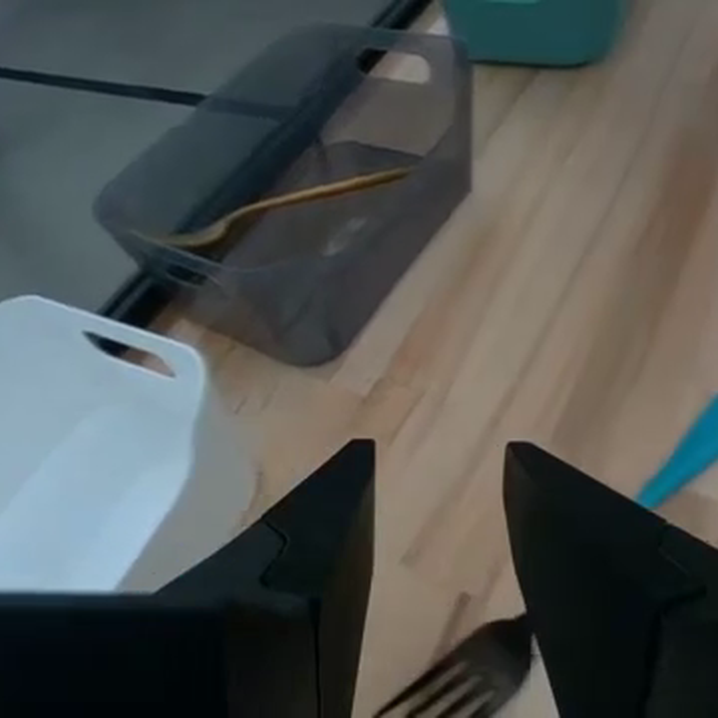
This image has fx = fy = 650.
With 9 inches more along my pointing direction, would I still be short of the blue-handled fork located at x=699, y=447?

No

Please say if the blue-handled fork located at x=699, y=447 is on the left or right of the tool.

right

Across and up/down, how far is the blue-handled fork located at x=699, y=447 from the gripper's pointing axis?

Right 4.7 inches; down 2.8 inches

